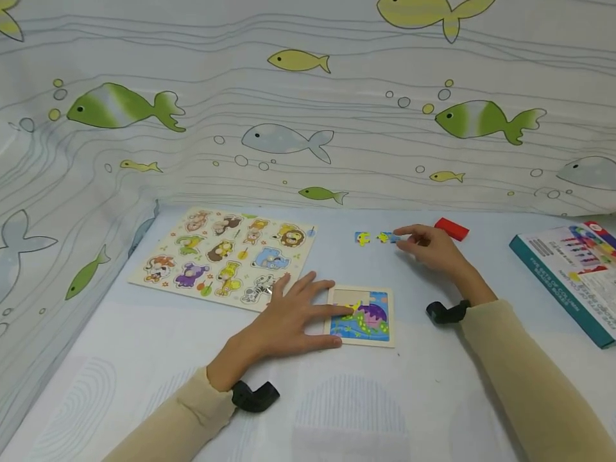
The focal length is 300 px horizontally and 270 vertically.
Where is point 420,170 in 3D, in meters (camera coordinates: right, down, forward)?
(0.219, -0.131, 0.570)

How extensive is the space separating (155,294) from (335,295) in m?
0.307

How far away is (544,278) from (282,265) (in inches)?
17.96

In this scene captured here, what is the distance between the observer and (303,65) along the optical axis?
1.470ft

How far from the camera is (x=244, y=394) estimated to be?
378 mm

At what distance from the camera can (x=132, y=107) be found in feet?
1.593

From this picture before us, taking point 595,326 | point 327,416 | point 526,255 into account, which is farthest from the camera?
point 526,255

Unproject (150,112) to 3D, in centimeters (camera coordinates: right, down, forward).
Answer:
(-24.8, -20.8, 49.0)

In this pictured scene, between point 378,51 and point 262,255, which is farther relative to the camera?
point 262,255

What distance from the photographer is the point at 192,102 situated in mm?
491

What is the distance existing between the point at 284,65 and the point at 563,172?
0.545m

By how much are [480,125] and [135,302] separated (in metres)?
0.671

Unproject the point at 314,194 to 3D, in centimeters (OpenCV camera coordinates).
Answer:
(1.4, -8.7, 64.2)

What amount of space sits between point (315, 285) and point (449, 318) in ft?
0.703

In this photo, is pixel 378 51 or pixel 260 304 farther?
pixel 260 304

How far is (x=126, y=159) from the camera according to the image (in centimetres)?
55.0

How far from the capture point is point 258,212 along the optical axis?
659mm

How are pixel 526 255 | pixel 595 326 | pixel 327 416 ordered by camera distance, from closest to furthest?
pixel 327 416 < pixel 595 326 < pixel 526 255

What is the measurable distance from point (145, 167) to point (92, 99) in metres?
0.134

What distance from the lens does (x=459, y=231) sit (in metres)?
0.592

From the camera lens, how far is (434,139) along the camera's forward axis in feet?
1.717

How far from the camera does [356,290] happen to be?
51.1cm

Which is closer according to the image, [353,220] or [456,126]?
[456,126]
